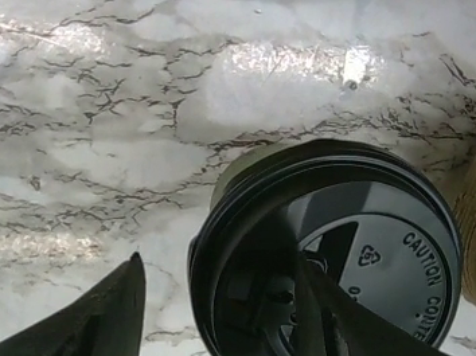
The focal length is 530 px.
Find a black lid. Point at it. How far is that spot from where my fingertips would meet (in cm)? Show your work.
Where the fingertips would meet: at (218, 274), depth ≈ 14.9 cm
Black lid: at (342, 202), depth ≈ 14.7 cm
Forward = object depth - fingertip depth = 14.7 - 14.9 = -0.2 cm
Right of the fingertips ≈ 3.4 cm
Down from the fingertips ≈ -2.0 cm
Straight-line distance = √(forward² + right² + down²) = √((-0.2)² + 3.4² + (-2.0)²) = 3.9 cm
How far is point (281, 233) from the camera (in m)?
0.148
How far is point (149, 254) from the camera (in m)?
0.275
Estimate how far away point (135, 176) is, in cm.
26.5
